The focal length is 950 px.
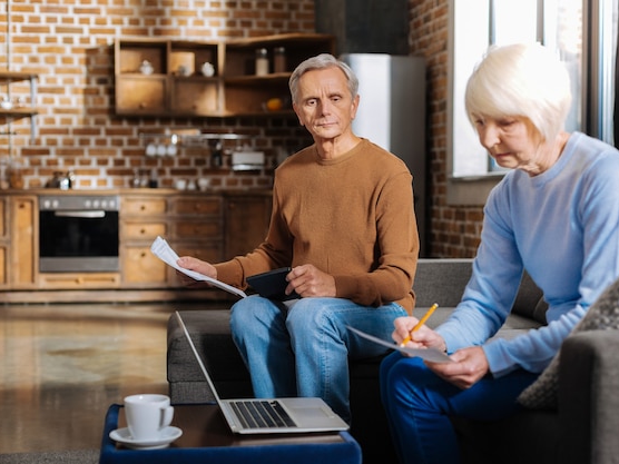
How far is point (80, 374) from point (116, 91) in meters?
3.80

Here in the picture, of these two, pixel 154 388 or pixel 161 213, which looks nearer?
pixel 154 388

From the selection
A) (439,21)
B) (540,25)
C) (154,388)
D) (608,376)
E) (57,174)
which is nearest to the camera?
(608,376)

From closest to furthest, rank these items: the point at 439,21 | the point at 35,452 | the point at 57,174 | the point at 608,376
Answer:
the point at 608,376 < the point at 35,452 < the point at 439,21 < the point at 57,174

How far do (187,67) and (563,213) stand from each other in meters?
6.26

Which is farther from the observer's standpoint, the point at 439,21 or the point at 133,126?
the point at 133,126

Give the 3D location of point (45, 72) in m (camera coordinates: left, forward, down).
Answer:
(2.20, 7.89, -1.32)

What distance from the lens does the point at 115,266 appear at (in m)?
7.44

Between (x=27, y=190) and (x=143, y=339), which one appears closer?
(x=143, y=339)

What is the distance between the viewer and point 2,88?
25.8 feet

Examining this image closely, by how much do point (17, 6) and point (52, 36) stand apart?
1.20ft

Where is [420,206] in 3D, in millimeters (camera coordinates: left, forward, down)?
(-778, 6679, -180)

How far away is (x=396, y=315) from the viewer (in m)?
2.67

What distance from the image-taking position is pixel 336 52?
24.1 ft

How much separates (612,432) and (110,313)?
557 cm

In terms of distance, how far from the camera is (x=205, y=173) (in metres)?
8.15

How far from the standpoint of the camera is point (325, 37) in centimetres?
751

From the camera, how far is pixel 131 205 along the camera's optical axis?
7.46m

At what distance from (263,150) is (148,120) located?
3.31ft

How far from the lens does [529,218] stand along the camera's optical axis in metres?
2.03

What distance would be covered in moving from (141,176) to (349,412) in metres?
5.82

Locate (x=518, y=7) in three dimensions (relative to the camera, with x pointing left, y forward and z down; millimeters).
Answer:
(-1232, 5614, -1327)

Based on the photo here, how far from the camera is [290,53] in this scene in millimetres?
8023
